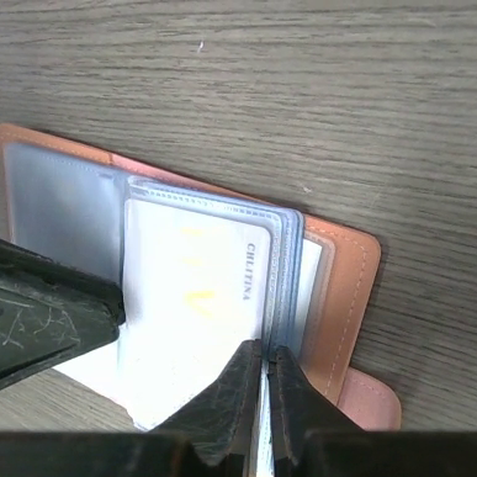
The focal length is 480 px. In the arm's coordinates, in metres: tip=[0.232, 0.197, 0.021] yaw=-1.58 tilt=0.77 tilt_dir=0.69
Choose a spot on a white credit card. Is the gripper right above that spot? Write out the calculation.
White credit card: at (195, 268)
Going straight down, the gripper lands at: (277, 344)
Error right in the image ≈ -0.025 m
Error up in the image ≈ 0.024 m
Image right, in the arm's axes = (cos(yaw), sin(yaw)) = (cos(-1.58), sin(-1.58)) = (-0.009, -1.000)
Image up, in the arm's axes = (-sin(yaw), cos(yaw)) = (1.000, -0.009)
Move = error right * image right + error up * image up = -0.025 * (-0.009, -1.000) + 0.024 * (1.000, -0.009) = (0.024, 0.025) m
New position = tip + move = (0.232, 0.197) + (0.024, 0.025) = (0.256, 0.222) m
Length of the move = sqrt(0.024^2 + 0.025^2) = 0.035 m
Lined up (within 0.02 m)? 0.035 >= 0.02, so no
